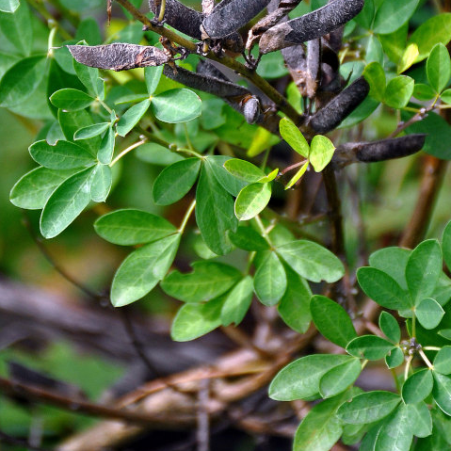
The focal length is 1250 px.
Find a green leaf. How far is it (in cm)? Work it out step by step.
Pixel: (132, 227)
Opposite edges: (93, 226), (174, 228)
Span in the image = √((174 - 93)² + (228 - 226)²) = 81 px
Real span ≈ 2.6 cm
Depth = focal length × real span / span in the image = 1250 × 2.6 / 81 = 40.1 cm
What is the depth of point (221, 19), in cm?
33.0
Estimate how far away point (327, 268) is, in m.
0.40
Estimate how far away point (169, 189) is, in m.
0.39
